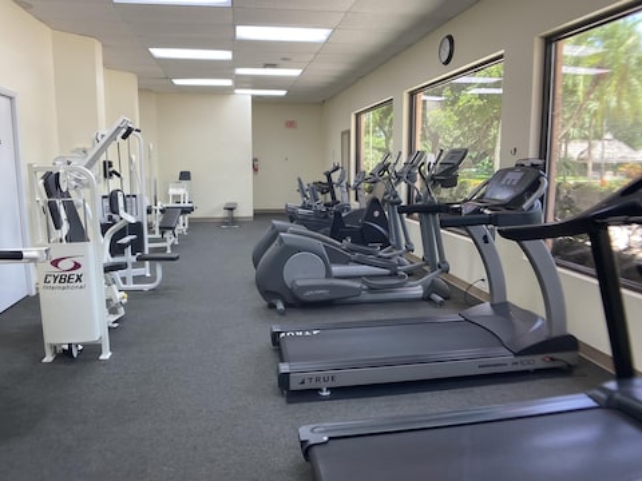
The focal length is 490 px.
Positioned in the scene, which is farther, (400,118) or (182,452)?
(400,118)

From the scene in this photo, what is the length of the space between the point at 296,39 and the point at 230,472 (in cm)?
573

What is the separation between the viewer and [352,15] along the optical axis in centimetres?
545

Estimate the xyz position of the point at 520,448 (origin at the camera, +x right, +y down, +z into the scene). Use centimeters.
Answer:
(82, 86, 205)

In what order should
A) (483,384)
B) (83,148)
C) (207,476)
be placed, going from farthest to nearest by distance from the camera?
(83,148) > (483,384) > (207,476)

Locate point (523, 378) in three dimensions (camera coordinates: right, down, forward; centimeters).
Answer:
(132, 90, 323)

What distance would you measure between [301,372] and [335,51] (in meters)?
5.55

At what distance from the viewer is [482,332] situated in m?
3.49

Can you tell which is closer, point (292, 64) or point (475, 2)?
point (475, 2)

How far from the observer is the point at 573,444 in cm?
205

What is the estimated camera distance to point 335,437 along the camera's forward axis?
2.14 m

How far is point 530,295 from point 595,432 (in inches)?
90.0

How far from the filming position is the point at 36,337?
156 inches

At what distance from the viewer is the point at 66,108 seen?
6.34 meters

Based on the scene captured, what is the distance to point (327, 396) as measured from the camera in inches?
117

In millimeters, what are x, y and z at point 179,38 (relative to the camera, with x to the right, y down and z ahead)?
(-1853, -2655, 6385)

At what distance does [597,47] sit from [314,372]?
3.19 meters

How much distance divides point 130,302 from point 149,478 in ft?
10.0

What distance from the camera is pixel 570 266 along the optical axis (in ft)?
12.8

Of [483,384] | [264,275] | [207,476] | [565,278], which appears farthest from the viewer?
[264,275]

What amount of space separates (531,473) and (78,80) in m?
6.66

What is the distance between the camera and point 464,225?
10.7 feet
